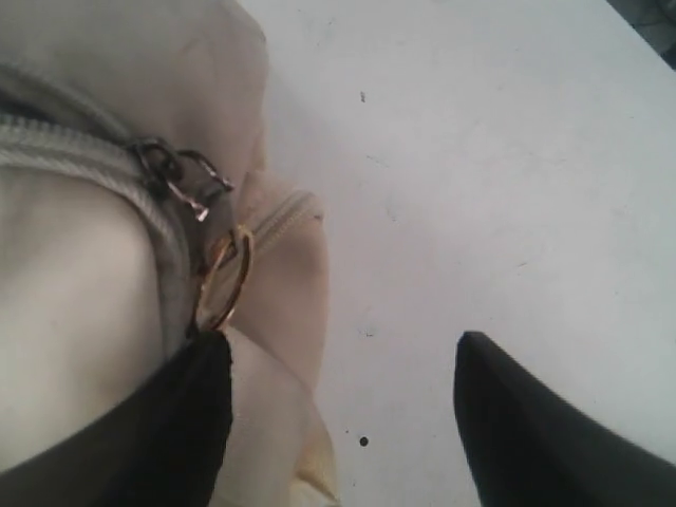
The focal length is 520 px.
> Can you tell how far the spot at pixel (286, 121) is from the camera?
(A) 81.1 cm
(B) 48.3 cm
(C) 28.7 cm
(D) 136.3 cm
(C) 28.7 cm
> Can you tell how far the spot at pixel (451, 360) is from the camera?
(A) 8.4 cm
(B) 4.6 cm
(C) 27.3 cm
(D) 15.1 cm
(C) 27.3 cm
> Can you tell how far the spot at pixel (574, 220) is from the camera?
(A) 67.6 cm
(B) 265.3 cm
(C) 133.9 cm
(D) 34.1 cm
(D) 34.1 cm
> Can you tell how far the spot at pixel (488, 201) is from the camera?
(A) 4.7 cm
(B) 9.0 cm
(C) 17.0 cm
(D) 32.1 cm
(D) 32.1 cm
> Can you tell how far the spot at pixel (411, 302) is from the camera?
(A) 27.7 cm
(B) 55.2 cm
(A) 27.7 cm
